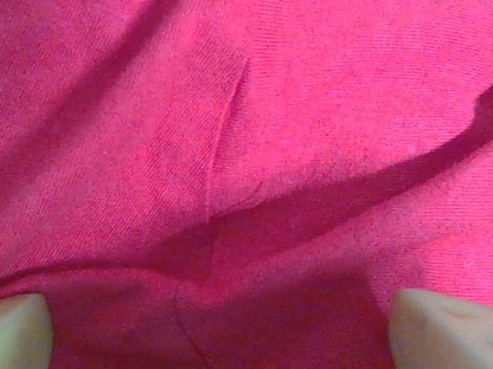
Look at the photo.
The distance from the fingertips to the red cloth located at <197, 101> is 4.3 cm.
